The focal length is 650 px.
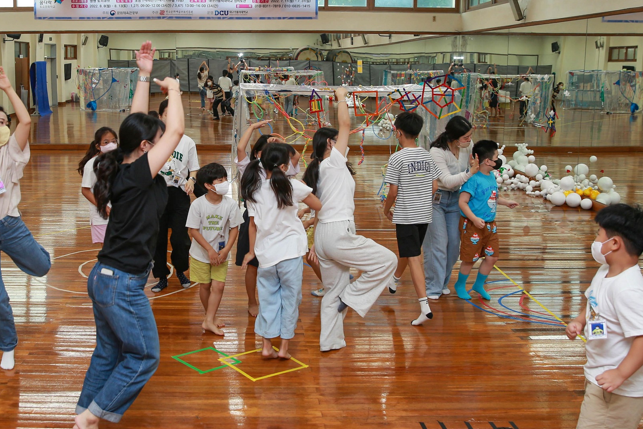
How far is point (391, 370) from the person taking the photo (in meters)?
3.96

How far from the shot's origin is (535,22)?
10601mm

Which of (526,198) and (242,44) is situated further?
(242,44)

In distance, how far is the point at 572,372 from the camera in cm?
402

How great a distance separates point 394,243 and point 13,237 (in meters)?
4.18

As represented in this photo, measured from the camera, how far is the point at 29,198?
8719mm

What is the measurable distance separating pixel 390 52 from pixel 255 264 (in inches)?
396

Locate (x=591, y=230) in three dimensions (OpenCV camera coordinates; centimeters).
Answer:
(316, 20, 781)

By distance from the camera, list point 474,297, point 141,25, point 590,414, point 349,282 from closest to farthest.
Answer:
1. point 590,414
2. point 349,282
3. point 474,297
4. point 141,25

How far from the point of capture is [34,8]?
12.2 meters

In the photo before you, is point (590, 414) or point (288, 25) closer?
point (590, 414)

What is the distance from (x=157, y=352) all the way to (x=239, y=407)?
771 millimetres

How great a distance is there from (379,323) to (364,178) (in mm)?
6308

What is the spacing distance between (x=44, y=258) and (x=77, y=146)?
10.4 meters

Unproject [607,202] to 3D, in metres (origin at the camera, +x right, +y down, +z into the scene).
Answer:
(3.73, -0.15, 8.74)

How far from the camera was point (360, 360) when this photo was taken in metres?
4.09

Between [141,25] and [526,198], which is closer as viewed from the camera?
[526,198]

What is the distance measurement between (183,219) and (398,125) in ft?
6.03

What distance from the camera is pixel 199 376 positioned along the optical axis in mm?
3770

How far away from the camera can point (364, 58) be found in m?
13.9

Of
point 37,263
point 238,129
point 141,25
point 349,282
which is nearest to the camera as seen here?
point 37,263

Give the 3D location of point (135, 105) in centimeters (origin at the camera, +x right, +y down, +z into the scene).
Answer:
(-89, -52, 310)

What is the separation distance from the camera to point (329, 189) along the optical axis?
13.2 feet
